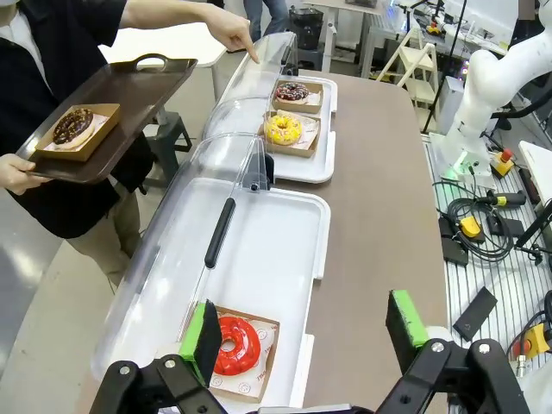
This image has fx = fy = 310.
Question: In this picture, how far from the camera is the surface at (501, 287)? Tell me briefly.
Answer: 671 mm or so.

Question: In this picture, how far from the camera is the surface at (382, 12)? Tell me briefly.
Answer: 1668 mm or so.

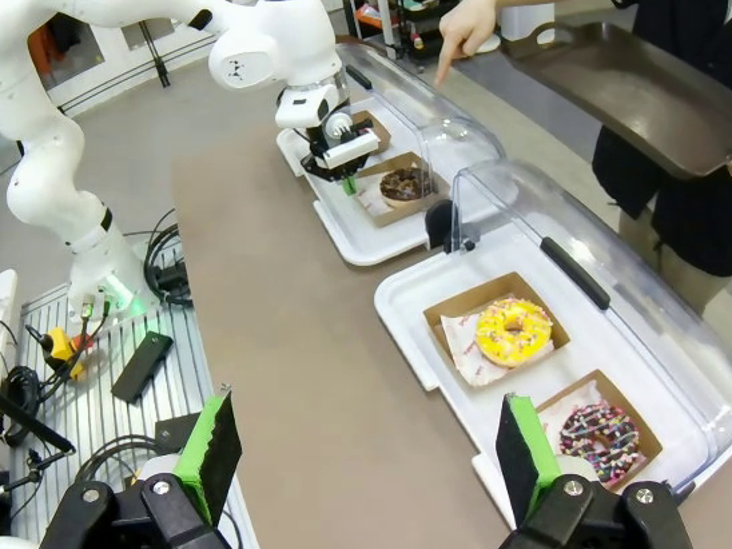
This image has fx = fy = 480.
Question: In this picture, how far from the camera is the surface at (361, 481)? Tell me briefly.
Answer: 514 mm or so.

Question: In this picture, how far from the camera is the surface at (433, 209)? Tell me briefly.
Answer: 682 mm or so.

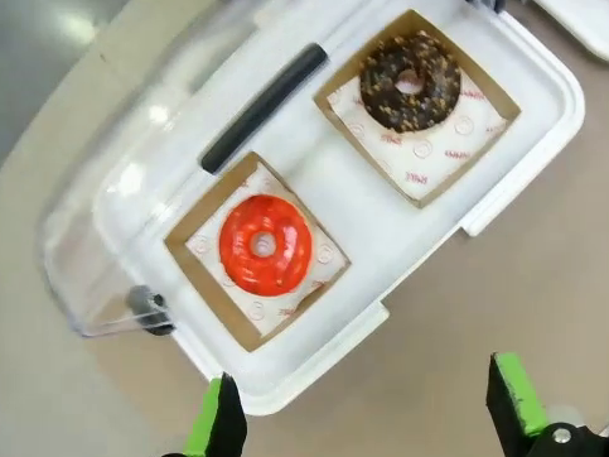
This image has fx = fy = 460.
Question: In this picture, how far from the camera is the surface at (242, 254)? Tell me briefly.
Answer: 419 mm or so.

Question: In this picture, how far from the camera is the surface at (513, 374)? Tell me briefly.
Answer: 114 mm or so.

